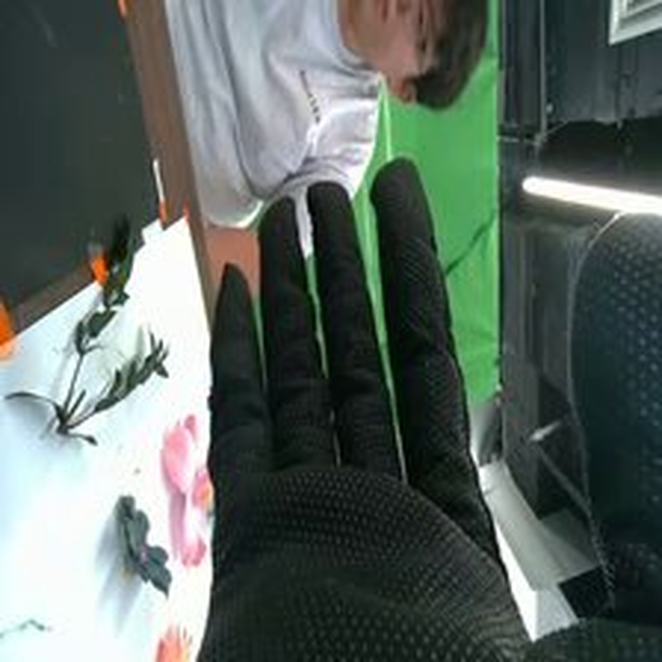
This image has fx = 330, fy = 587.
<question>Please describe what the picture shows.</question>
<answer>A black-gloved hand or robot hand reaches out beside a white surface with flowers and a leafy stem on it, with a person in a light-coloured shirt and a green backdrop behind.</answer>
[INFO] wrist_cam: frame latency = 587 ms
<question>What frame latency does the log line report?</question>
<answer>The log line reports a frame latency of 587 ms.</answer>
<question>The leafy stem at pixel (122,382) from the pink flower at pixel (181,489), distance (cm)? Number only.</question>
<answer>8.0</answer>
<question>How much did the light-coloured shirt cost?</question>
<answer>The photo can't tell us what the shirt cost.</answer>
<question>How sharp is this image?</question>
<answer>Rather soft and slightly blurry.</answer>
